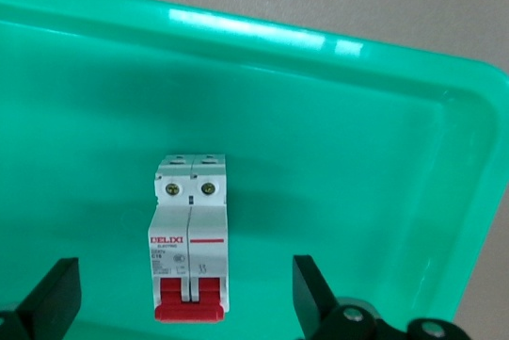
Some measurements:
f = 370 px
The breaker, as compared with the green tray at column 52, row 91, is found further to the right in the image.
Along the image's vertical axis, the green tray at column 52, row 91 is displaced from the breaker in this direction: up.
